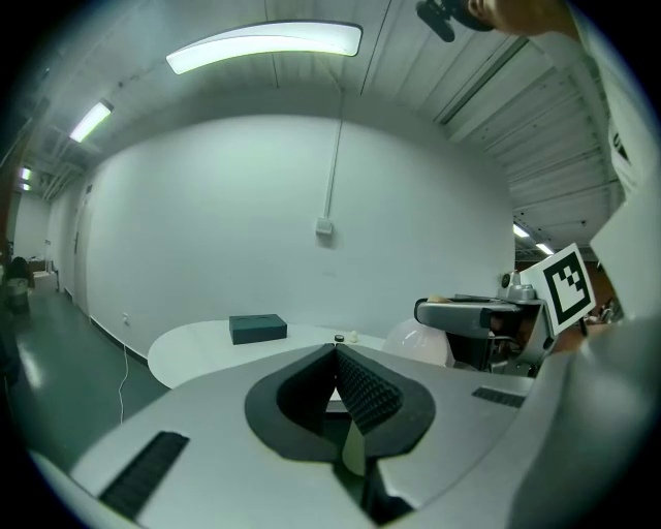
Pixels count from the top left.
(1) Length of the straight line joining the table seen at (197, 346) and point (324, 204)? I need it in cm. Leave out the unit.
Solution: 93.0
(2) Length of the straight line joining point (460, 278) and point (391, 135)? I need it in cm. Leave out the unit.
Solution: 116.0
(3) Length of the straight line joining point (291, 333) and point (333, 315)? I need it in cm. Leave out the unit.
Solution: 25.7
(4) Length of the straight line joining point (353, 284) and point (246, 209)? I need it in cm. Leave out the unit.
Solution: 78.6
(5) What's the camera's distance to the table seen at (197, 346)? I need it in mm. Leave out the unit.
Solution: 455
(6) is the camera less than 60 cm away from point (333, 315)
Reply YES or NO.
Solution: NO
